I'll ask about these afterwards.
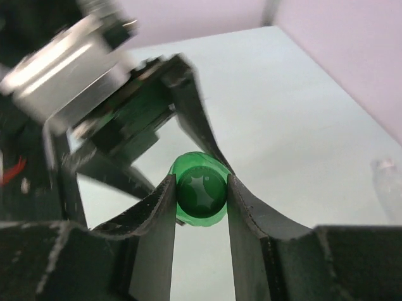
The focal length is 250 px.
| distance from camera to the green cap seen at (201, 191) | 14 cm |
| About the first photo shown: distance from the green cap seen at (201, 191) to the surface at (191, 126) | 8 cm |
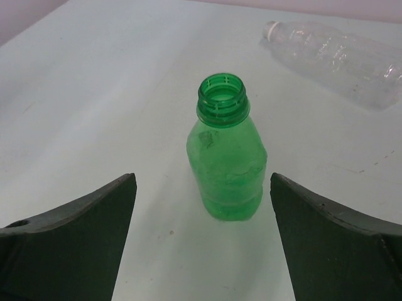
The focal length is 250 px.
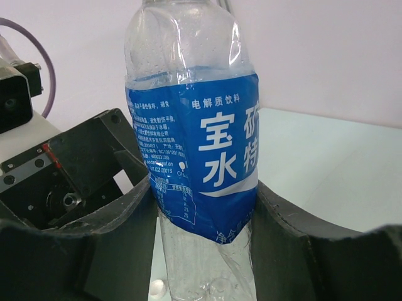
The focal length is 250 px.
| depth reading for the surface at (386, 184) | 46 cm |
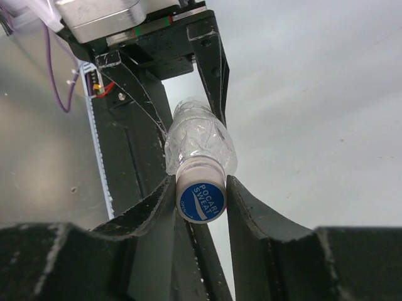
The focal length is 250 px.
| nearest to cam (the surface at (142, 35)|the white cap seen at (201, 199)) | the white cap seen at (201, 199) |
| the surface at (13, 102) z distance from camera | 56 cm |
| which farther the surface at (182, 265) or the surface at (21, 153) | the surface at (21, 153) |
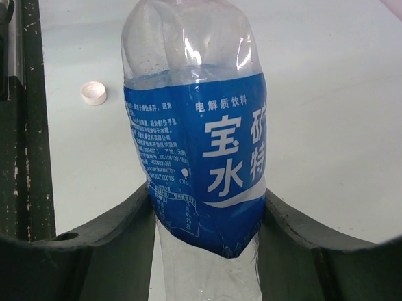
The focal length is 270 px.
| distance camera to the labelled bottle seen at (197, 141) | 9 cm |
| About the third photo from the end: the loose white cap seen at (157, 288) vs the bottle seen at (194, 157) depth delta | 36 cm |
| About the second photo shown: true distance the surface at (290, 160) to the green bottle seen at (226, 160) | 15 cm |
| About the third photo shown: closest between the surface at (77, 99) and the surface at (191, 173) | the surface at (191, 173) |
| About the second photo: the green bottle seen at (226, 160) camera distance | 16 cm |
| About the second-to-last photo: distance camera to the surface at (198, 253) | 38 cm |
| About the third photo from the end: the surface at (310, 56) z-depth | 68 cm |
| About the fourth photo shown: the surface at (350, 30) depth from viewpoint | 43 cm |
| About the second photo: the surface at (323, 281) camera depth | 8 cm |
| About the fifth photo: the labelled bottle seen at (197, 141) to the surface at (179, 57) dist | 3 cm |
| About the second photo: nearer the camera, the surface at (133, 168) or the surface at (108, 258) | the surface at (108, 258) |
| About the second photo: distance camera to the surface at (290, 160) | 28 cm |
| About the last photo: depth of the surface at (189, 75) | 8 cm |
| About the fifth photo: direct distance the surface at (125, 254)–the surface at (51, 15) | 49 cm |
